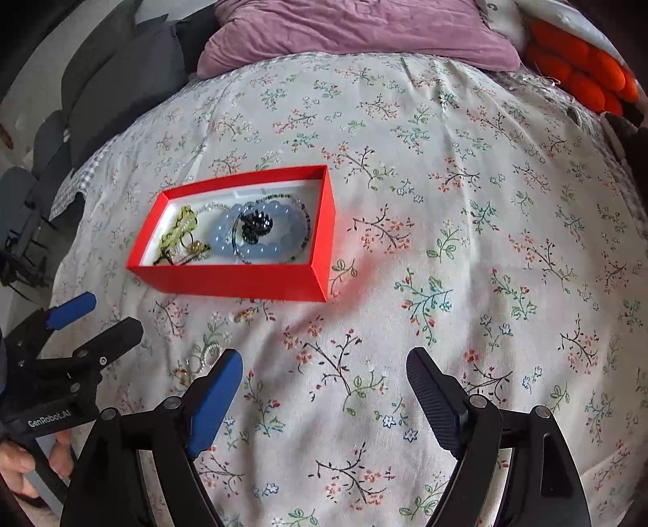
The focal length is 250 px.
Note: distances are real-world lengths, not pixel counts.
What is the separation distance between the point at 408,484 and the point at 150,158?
0.586 meters

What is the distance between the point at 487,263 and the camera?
0.179 m

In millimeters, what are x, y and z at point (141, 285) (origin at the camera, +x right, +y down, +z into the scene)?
(-209, 0, 228)

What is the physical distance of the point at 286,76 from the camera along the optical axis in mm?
305

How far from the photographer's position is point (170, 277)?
0.179 m

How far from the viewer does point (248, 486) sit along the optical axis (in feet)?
0.451

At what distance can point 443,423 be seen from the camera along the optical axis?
0.070m

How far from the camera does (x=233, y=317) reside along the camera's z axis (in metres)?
0.198

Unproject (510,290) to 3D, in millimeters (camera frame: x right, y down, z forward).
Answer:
(150, 4, 162)

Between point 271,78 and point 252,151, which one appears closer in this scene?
point 252,151

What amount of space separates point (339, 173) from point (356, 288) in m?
0.129

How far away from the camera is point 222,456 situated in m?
0.153

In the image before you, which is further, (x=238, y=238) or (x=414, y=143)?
(x=414, y=143)

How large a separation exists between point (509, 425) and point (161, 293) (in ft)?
0.941

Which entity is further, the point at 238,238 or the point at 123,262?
the point at 123,262

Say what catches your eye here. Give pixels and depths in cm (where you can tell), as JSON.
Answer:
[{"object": "red box", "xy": [242, 279], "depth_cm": 16.9}, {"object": "blue bead bracelet", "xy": [259, 243]}]

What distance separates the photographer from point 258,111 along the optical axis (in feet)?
0.977

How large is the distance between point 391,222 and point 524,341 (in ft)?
0.496
